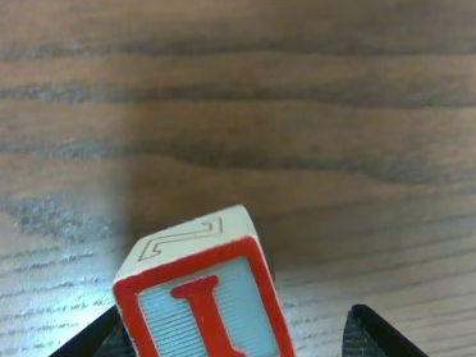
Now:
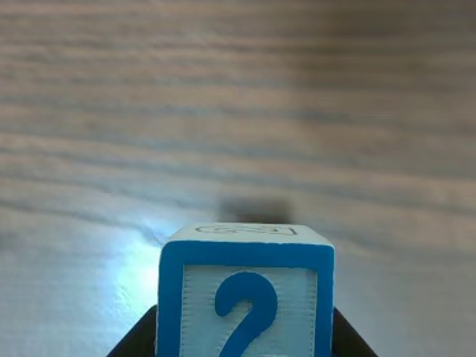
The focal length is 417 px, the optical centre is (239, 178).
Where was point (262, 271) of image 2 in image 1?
moved
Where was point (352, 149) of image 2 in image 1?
[351, 23]
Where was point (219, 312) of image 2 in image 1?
moved
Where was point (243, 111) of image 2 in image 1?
out of view
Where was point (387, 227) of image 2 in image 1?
[419, 144]
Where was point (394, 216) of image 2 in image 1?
[428, 126]
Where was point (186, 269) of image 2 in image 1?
moved
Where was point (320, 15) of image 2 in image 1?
out of view
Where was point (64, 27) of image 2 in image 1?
out of view
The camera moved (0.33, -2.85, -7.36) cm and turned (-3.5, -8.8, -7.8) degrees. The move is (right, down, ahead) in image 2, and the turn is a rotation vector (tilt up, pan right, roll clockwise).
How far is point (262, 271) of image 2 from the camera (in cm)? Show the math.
Match in image 1: it moved, so can't triangulate
Estimated depth ≈ 7.5 cm
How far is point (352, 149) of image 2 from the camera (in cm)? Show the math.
Match in image 1: (351, 23)
Lens distortion: small
With the camera's turn undone = (351, 23) rotated by (3.5, 8.8, 7.8) degrees = (451, 6)
Parallax in y = 6 − 149 = -143 px
Pixels from centre = 6 − 178 = -172 px
Depth = (focal length × move down − pixels from centre × move ahead) / parallax = (417 × (-2.85) − (-172) × (-7.36)) / (-143) = (-1188.45 − 1265.92) / (-143) = -2454.37 / (-143) = 17.2 cm
